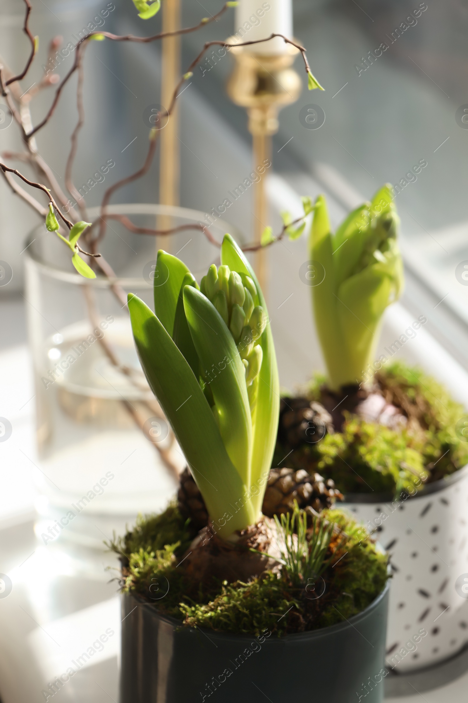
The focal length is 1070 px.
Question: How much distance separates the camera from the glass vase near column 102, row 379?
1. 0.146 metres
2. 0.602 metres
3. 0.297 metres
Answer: 2

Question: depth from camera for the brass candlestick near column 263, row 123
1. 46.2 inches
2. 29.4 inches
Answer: 2

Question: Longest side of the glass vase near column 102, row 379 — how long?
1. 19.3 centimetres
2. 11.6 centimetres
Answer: 1

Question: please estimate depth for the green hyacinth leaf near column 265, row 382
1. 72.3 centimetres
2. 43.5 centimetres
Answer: 2

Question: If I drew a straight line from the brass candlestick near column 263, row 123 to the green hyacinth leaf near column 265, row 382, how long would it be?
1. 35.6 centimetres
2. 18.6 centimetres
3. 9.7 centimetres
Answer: 1

